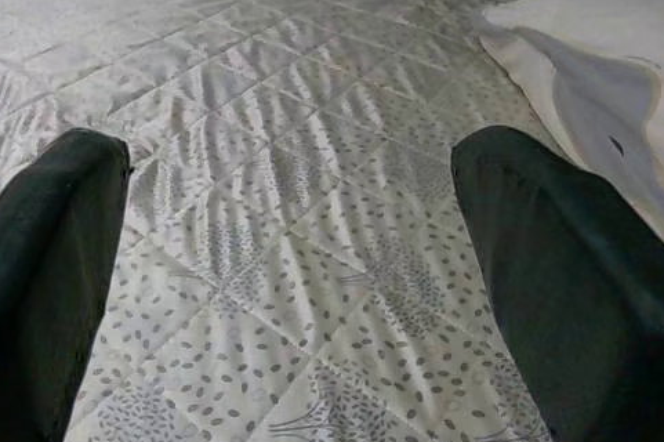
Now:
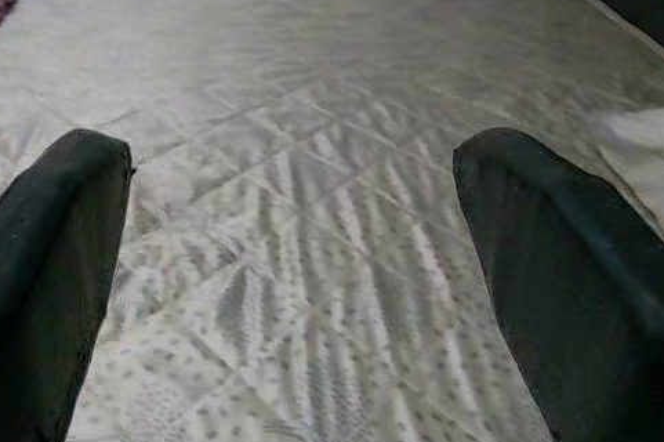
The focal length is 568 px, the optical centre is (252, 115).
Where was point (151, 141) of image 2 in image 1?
[75, 68]
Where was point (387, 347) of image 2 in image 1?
[280, 207]
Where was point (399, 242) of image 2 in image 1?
[297, 129]
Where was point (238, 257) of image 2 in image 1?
[152, 152]
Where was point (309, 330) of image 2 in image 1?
[213, 201]
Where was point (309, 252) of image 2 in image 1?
[217, 143]
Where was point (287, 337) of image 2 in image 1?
[193, 208]
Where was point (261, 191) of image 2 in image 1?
[175, 99]
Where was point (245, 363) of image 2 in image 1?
[155, 230]
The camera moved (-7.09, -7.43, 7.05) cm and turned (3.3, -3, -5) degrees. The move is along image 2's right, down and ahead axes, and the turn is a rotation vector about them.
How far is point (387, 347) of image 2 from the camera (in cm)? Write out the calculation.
Match in image 1: (280, 207)
Lens distortion: small
Without the rotation = (280, 207) rotated by (-3.3, 3, 5) degrees = (301, 245)
Parallax in y = 245 - 347 = -102 px
Pixels from centre = 245 - 115 = 130 px
Depth = (focal length · move down - pixels from centre · move ahead) / parallax = (568 · (-7.43) - 130 · 7.05) / (-102) = (-4220.24 - 916.5) / (-102) = -5136.74 / (-102) = 50.4 cm
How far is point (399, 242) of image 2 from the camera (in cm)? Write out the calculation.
Match in image 1: (297, 129)
Lens distortion: small
Without the rotation = (297, 129) rotated by (-3.3, 3, 5) degrees = (324, 167)
Parallax in x = 324 - 399 = -75 px
Pixels from centre = 324 - 252 = 72 px
Depth = (focal length · move right - pixels from centre · move ahead) / parallax = (568 · (-7.09) - 72 · 7.05) / (-75) = (-4027.12 - 507.6) / (-75) = -4534.72 / (-75) = 60.5 cm
